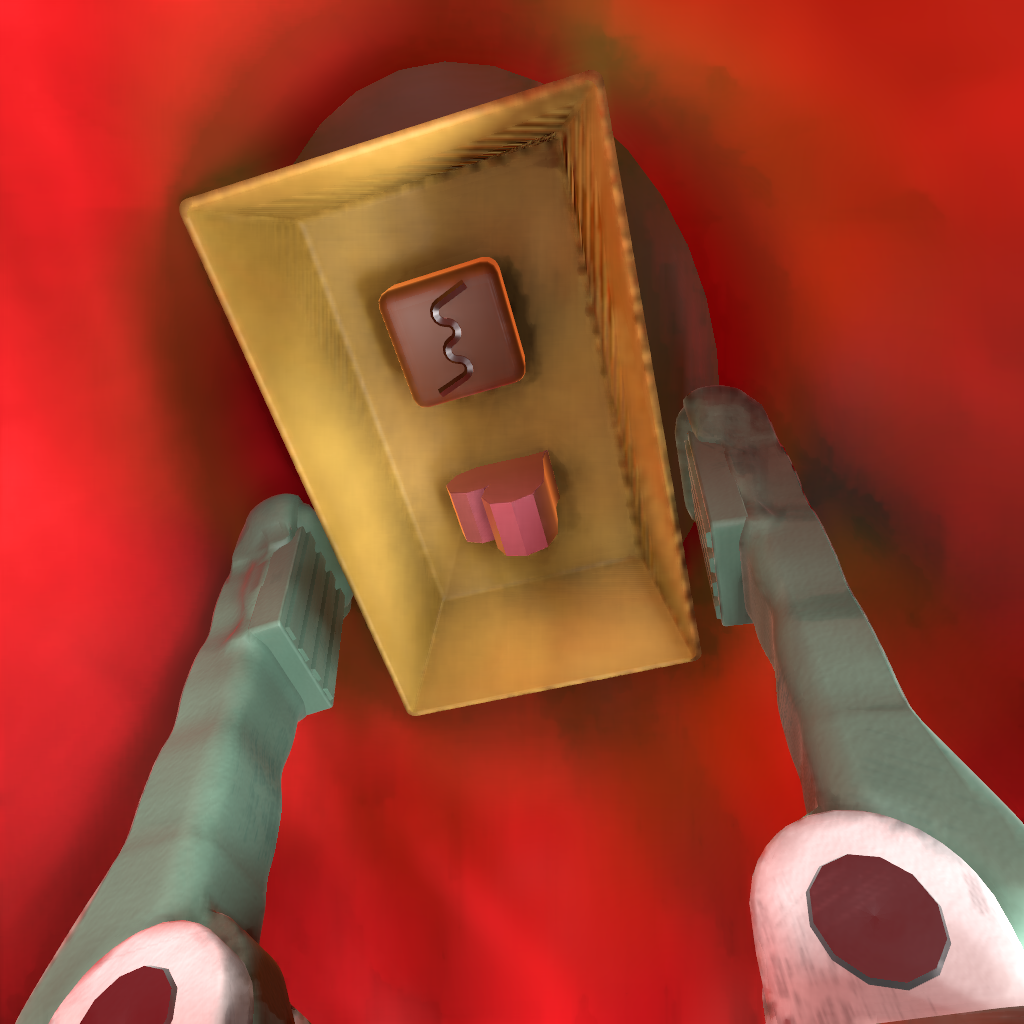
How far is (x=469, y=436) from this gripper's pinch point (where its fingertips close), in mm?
32

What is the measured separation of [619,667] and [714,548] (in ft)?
0.194

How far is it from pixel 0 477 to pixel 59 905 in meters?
0.058

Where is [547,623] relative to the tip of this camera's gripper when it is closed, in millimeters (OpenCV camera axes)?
(11, 30, 30)

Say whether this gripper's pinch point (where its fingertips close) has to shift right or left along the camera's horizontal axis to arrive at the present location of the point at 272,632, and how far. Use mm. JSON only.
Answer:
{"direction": "left", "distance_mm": 37}

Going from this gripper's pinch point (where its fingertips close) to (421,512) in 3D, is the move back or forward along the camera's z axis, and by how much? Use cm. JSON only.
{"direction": "forward", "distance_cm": 3.6}

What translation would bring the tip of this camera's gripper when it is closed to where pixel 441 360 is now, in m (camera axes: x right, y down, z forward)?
(-0.013, -0.031, 0.001)

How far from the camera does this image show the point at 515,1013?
11.7 cm

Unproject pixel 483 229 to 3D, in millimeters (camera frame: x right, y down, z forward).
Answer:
(-6, -61, 140)

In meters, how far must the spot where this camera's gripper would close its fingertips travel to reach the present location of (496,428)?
0.031

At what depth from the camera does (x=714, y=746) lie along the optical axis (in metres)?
0.139

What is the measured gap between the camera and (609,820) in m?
0.143

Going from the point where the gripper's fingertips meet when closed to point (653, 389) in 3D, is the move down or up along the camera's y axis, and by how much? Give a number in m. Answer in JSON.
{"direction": "up", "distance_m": 0.021}

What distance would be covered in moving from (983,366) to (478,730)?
0.131 m

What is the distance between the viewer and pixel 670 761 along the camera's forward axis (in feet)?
0.477

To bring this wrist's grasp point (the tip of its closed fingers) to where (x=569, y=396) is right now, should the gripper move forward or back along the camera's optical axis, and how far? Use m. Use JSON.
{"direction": "forward", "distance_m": 0.021}

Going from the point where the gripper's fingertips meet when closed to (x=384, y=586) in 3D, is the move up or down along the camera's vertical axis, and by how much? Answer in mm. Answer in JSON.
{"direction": "down", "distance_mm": 19}

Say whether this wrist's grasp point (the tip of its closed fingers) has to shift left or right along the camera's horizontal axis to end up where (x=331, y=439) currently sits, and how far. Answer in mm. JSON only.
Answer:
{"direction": "left", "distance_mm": 36}

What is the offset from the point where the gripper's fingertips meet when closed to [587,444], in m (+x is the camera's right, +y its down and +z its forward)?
(0.021, -0.016, 0.026)

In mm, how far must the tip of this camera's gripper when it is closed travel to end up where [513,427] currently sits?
32
